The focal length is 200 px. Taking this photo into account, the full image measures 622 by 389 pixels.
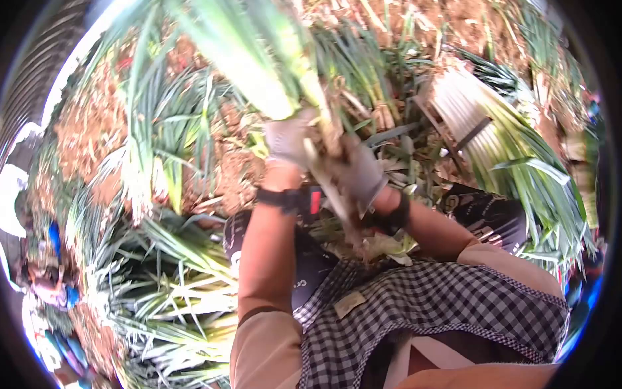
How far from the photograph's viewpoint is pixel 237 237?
13.24 inches

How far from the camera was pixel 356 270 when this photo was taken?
0.41 meters

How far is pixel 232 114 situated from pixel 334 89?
0.56 meters

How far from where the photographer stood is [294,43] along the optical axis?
32.1 centimetres

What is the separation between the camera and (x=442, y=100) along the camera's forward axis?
1.898 ft

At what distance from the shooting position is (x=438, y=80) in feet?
1.78

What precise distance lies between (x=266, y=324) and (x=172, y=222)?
0.84 m

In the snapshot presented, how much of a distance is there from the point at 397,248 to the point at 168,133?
1.13 metres

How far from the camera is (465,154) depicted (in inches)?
23.04

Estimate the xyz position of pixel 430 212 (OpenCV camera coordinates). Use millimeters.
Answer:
(204, 31, 304)

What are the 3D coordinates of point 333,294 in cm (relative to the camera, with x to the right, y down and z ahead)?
(4.7, 20.3, 37.7)

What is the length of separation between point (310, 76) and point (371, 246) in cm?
38.6

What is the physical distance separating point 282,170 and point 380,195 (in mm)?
159

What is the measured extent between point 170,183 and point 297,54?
0.88 metres

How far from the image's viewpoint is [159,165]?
2.719 ft

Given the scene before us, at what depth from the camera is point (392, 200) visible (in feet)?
1.03

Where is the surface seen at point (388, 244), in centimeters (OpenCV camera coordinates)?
(18.2, 11.8, 44.5)

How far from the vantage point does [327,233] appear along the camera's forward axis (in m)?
0.66
